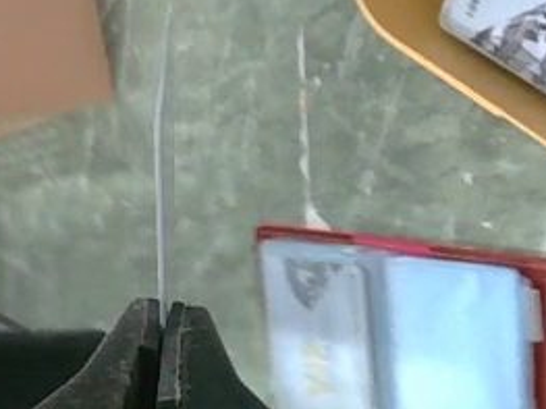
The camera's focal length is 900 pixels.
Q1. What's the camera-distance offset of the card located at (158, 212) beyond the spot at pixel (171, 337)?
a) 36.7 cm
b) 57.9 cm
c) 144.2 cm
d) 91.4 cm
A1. a)

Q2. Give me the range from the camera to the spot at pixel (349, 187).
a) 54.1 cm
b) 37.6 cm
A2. b)

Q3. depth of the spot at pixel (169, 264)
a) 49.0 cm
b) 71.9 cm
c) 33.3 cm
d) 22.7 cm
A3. a)

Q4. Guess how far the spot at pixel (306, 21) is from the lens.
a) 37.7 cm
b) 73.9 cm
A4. a)

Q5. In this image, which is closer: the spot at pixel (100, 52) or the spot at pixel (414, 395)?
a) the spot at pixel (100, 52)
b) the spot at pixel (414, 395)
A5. b)

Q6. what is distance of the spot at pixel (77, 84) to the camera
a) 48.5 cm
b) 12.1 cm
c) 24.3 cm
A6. a)

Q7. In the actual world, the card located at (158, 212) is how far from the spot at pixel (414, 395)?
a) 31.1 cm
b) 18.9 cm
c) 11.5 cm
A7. b)

